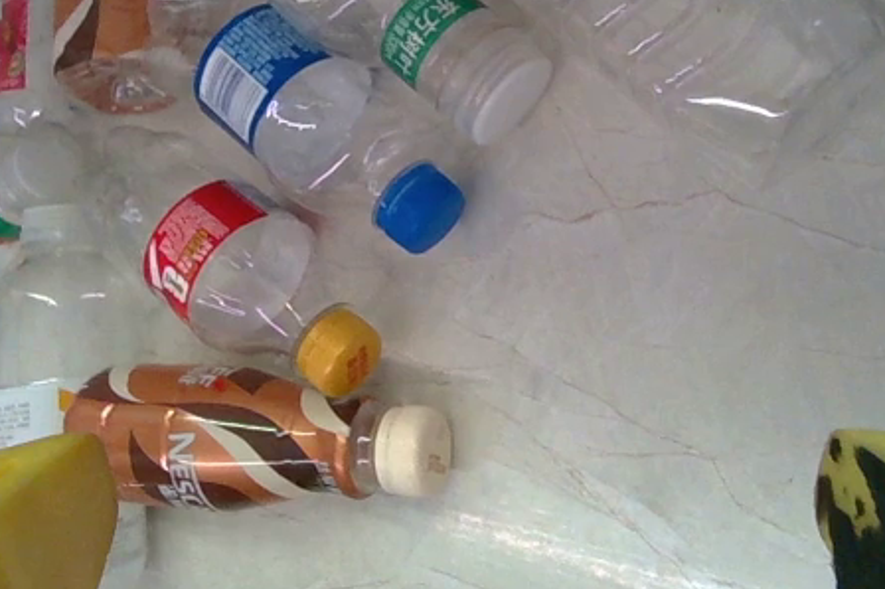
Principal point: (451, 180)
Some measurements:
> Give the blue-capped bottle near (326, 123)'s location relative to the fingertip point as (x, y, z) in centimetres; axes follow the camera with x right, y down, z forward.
(-4.6, -5.6, 18.8)
